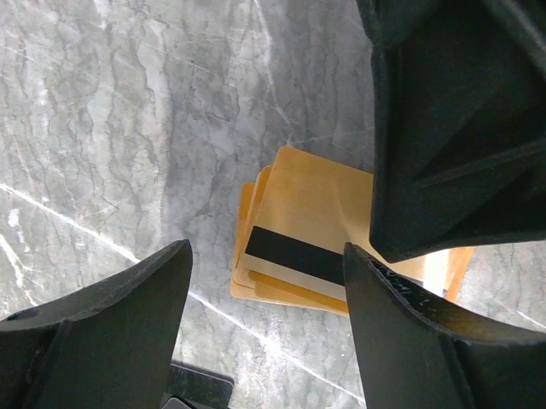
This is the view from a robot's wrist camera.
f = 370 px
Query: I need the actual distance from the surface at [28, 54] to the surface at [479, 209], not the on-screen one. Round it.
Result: 0.19 m.
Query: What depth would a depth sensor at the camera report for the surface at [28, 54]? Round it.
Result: 0.16 m.
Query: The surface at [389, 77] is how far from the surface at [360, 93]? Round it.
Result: 0.07 m.
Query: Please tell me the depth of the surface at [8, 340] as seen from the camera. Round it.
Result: 0.05 m.
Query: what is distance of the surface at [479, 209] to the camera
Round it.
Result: 0.10 m.
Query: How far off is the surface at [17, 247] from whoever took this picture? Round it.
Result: 0.18 m.
